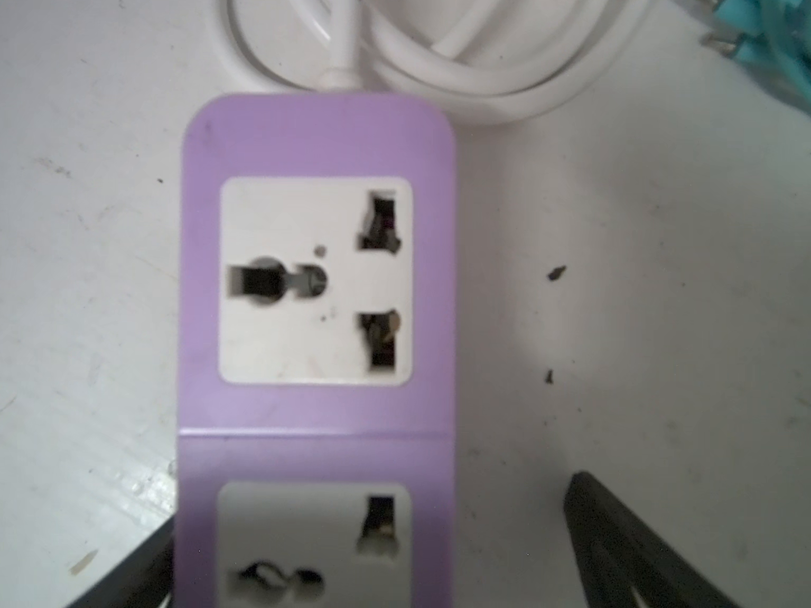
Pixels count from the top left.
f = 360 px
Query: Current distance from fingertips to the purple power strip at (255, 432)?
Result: About 51 millimeters.
